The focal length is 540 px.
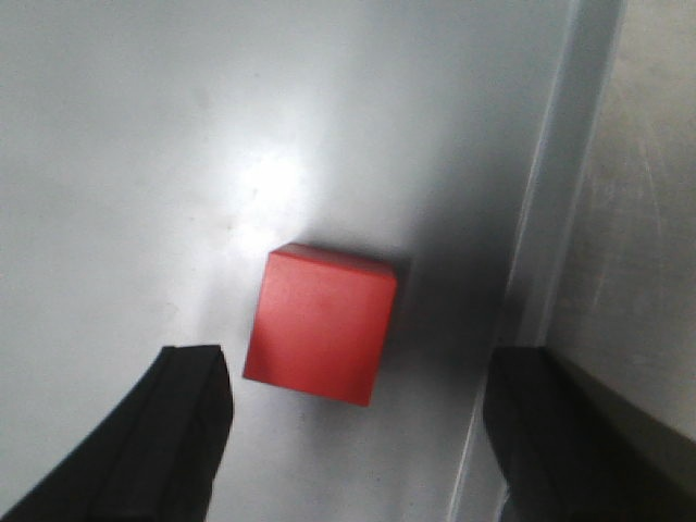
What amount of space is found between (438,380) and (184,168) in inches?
4.41

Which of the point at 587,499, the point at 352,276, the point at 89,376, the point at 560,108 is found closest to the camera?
the point at 587,499

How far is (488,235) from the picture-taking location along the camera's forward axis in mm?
176

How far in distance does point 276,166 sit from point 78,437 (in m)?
0.118

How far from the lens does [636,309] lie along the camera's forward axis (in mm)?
178

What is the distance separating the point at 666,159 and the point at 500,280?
6.6 cm

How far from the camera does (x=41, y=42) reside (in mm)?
182

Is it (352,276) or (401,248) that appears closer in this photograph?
(352,276)

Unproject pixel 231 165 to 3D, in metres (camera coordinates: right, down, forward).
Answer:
(-0.040, -0.026, 0.180)

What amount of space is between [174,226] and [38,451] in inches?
3.71

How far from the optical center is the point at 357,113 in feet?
0.578

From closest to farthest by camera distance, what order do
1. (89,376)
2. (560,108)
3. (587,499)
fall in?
(587,499)
(560,108)
(89,376)

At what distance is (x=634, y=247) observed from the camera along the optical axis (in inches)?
6.98

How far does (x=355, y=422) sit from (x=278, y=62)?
12.5 centimetres

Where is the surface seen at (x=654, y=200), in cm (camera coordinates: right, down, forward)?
(9.9, -1.4, 17.7)

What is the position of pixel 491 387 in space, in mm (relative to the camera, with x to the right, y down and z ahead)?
(30, 31, 116)

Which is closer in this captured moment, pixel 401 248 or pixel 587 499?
pixel 587 499

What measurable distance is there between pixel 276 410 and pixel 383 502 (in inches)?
1.95

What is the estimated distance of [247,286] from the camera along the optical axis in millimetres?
182

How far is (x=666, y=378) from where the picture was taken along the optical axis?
7.21 inches

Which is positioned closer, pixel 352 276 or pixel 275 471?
pixel 352 276

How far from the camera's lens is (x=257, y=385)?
0.188 meters

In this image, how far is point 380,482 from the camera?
0.624 ft
